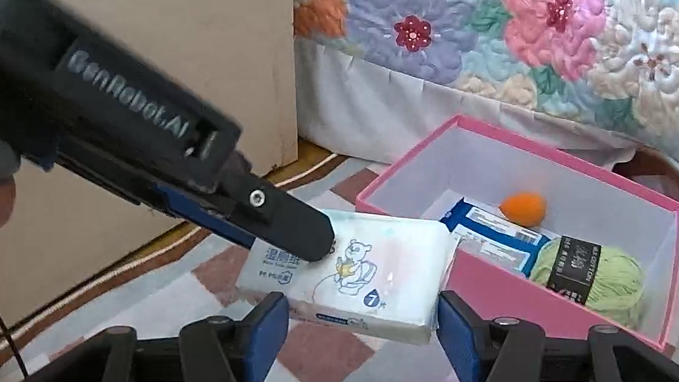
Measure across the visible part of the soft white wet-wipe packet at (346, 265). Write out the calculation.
Real size ≈ 3.7 cm
Edges: (334, 325), (357, 213)
Apparent size = √((357 − 334)² + (325 − 213)²) = 114 px
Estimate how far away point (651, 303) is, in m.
0.347
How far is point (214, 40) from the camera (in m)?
0.429
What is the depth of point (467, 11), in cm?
50.5
